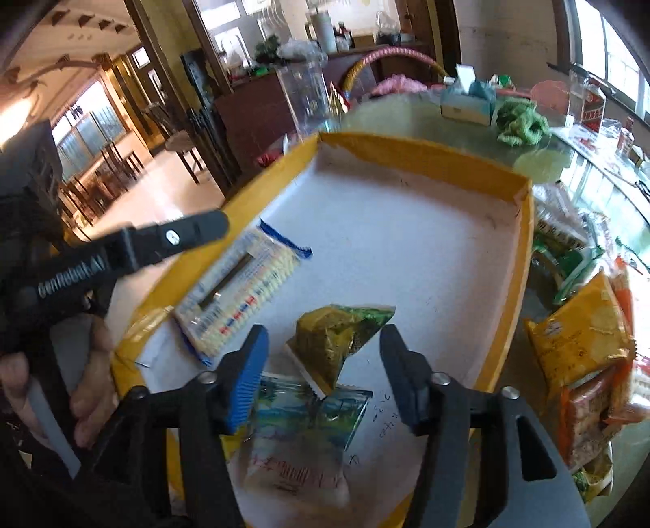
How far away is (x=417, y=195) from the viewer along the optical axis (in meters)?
0.208

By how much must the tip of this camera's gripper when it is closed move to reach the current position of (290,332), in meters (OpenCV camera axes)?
(-0.023, 0.007, 0.034)

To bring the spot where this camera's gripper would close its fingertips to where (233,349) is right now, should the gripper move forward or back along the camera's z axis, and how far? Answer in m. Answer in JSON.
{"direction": "forward", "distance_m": 0.037}

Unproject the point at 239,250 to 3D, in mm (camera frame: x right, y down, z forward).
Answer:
(-67, -14, 196)

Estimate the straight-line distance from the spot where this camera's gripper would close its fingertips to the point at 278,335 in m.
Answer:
0.047

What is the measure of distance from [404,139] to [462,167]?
0.195ft

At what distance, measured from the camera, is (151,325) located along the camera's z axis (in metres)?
0.176

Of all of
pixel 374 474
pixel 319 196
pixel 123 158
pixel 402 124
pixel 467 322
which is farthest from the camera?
pixel 123 158

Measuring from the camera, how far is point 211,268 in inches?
7.68

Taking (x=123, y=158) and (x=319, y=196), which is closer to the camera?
(x=319, y=196)

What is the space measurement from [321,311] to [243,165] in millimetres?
1244

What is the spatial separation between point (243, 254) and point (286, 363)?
0.093 metres

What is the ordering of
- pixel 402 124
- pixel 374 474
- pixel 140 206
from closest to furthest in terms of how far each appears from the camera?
pixel 374 474 < pixel 402 124 < pixel 140 206

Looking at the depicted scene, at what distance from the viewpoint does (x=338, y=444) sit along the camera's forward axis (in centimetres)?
10.3

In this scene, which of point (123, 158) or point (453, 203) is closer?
point (453, 203)

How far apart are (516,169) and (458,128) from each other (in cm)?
12.0

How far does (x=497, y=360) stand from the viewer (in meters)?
0.088

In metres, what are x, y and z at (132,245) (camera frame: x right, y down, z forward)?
(-0.076, -0.009, 0.078)

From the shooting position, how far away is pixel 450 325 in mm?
138

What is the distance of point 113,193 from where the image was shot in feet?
9.826

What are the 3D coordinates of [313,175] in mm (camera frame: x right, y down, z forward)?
(-10, -100, 259)

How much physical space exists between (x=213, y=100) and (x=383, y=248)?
122.0cm

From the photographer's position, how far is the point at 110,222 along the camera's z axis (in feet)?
8.382

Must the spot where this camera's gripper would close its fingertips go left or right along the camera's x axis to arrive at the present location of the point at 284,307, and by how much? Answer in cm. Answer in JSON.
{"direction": "left", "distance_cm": 2.8}

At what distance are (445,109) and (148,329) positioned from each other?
0.480m

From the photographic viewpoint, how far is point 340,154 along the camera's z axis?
250 mm

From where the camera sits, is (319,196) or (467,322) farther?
(319,196)
